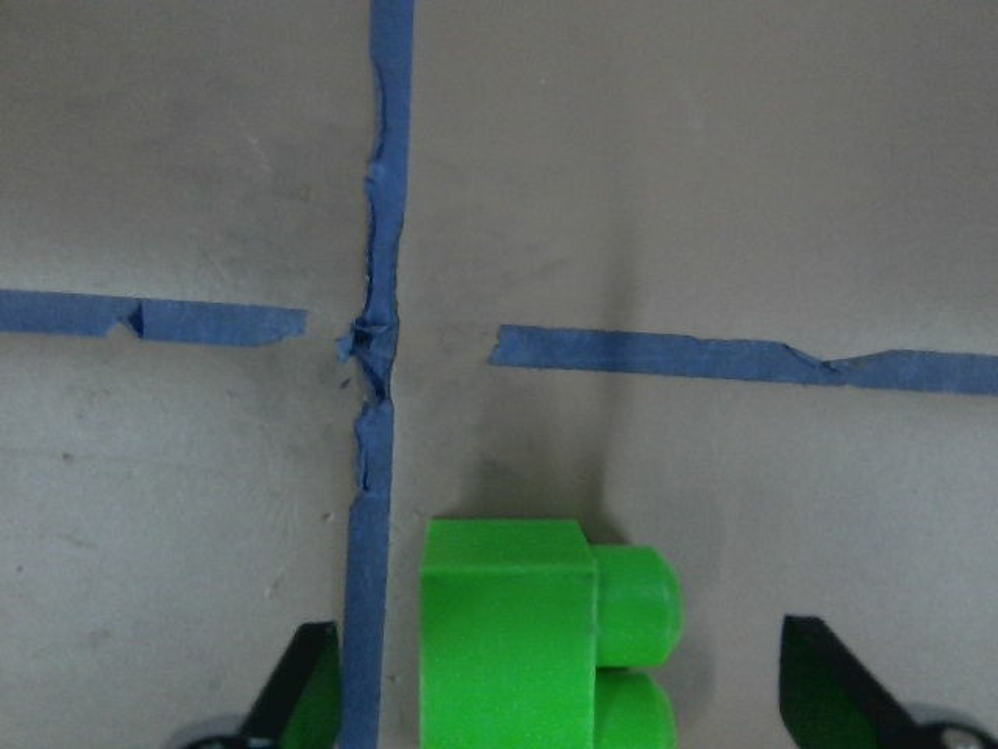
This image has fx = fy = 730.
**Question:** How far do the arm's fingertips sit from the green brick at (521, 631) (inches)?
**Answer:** 0.5

